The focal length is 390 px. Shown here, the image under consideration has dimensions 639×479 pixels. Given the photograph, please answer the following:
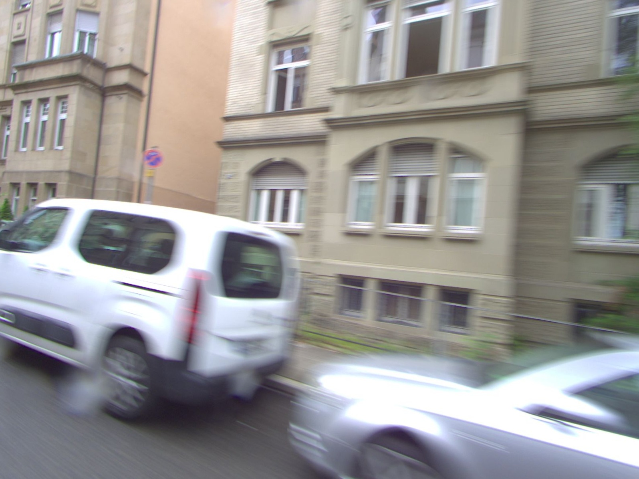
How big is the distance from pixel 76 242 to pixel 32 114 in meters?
15.4

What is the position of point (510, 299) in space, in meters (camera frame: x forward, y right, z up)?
(7.52, 3.67, -1.12)

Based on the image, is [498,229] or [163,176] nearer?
[498,229]

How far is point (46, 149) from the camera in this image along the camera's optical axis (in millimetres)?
14903

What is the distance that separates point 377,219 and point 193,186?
11668mm

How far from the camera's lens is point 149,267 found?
339cm

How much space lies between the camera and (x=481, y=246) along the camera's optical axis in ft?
25.8

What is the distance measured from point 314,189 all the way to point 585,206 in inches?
253

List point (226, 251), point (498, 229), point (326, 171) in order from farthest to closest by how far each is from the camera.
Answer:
point (326, 171)
point (498, 229)
point (226, 251)

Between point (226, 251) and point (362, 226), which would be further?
point (362, 226)

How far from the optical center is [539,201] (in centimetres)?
845

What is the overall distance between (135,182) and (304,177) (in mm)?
7648

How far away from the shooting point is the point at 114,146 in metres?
14.8

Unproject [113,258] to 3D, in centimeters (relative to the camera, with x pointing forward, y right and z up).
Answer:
(349, -182, -17)

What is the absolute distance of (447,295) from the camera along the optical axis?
827cm

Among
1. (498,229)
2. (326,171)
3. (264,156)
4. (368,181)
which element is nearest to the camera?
(498,229)

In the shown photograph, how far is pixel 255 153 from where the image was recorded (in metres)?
12.0

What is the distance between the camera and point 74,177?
14392 millimetres

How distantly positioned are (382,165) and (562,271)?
437 cm

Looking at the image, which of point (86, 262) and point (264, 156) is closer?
point (86, 262)

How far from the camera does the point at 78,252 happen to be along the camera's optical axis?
12.5 feet

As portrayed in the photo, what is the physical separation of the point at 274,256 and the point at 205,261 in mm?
1194

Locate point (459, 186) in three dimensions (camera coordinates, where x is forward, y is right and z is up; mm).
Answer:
(8627, 3063, 1112)
